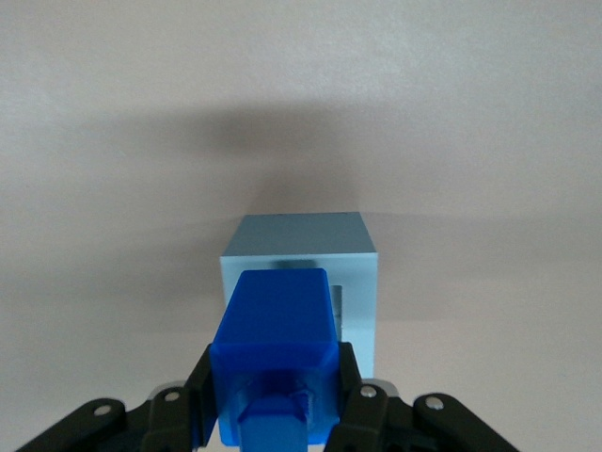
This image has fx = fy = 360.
So which is further, the surface at (428,123) or the surface at (221,382)?

My answer is the surface at (428,123).

I'm wondering how far the surface at (508,377) is from the surface at (49,340). Report lengths in inches.

About 16.6in apart.

Distance of the surface at (508,377) from the lens, in inches?

It's roughly 13.0in from the lens.

